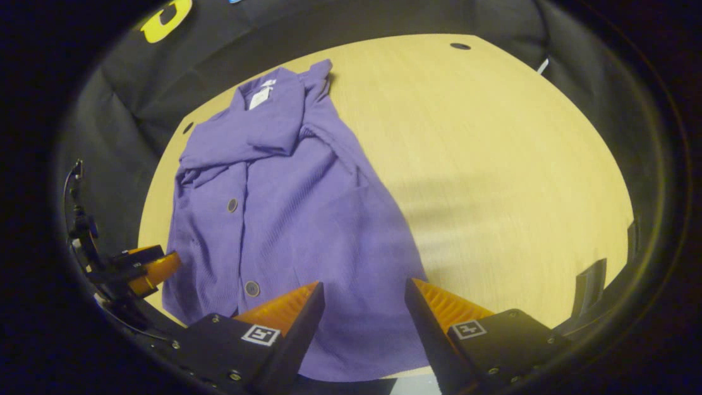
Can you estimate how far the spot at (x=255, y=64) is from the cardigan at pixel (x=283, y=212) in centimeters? 60.0 centimetres
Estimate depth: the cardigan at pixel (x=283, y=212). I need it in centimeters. 19.8 centimetres
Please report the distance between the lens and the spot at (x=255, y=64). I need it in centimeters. 46.5 centimetres
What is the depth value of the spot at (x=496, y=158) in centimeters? 17.3 centimetres
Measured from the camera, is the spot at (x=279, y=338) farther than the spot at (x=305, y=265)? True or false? false
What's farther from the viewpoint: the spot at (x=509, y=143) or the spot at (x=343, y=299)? the spot at (x=509, y=143)
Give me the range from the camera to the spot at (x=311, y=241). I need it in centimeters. 18.1 centimetres
